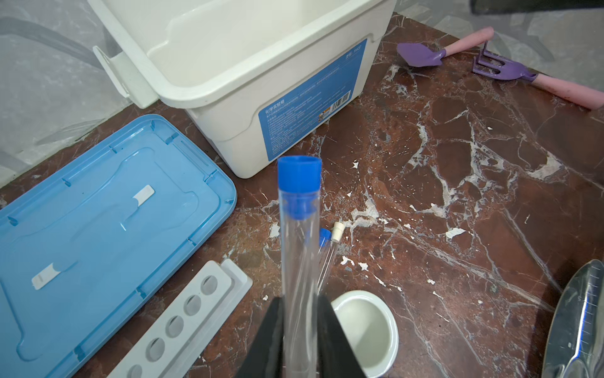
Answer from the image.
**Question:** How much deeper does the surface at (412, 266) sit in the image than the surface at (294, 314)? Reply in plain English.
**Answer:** Estimated 18.5 cm.

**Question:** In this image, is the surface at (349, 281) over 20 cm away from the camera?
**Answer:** Yes.

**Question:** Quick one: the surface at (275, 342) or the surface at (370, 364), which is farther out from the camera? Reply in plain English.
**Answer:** It would be the surface at (370, 364).

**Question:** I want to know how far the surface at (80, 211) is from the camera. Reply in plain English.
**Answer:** Somewhere near 30.5 cm.

